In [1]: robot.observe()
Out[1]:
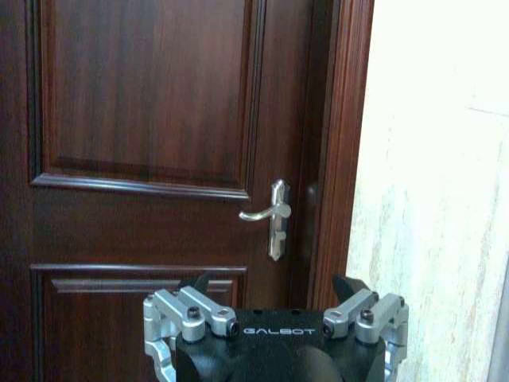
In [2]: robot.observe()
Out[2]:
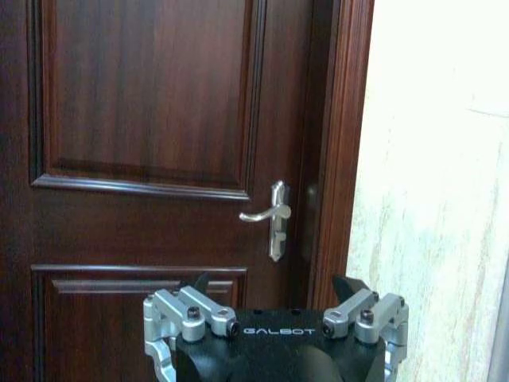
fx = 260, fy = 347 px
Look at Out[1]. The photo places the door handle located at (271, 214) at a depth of 56 cm.
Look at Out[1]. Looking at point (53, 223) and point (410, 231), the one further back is point (410, 231).
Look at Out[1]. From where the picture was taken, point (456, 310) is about 64 cm away.
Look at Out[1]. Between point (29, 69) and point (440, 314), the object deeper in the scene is point (440, 314).
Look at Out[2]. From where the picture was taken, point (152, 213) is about 55 cm away.
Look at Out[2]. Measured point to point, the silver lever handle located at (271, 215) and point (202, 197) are 15 cm apart.
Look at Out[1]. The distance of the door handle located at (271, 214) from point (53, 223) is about 43 cm.
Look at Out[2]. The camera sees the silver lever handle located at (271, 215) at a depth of 56 cm.
